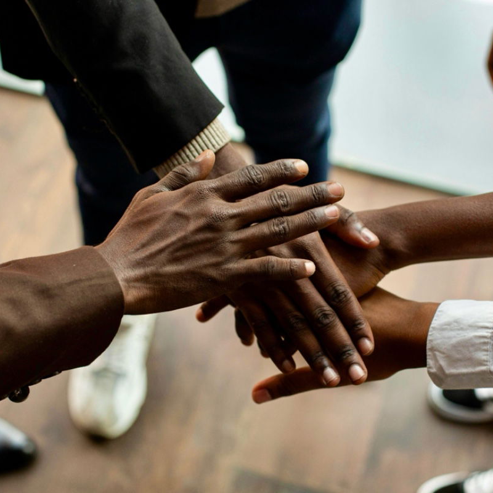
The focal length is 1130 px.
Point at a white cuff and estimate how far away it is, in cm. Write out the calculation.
Location: (462, 344)
Endpoints: (455, 387), (469, 300)
Span in the image = sqrt((469 - 455)^2 + (387 - 300)^2) = 88 px
True span ≈ 8.9 cm
Distance = focal length * true span / span in the image = 1130 * 8.9 / 88 = 114.3 cm
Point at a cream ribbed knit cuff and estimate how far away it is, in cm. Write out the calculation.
Location: (196, 147)
Endpoints: (156, 172), (225, 129)
Span in the image = sqrt((225 - 156)^2 + (172 - 129)^2) = 81 px
True span ≈ 9.0 cm
Distance = focal length * true span / span in the image = 1130 * 9.0 / 81 = 125.6 cm
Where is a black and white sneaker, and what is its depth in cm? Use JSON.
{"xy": [487, 403], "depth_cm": 161.1}
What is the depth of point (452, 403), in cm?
161.7
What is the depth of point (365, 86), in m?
1.95
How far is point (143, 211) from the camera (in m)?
1.16
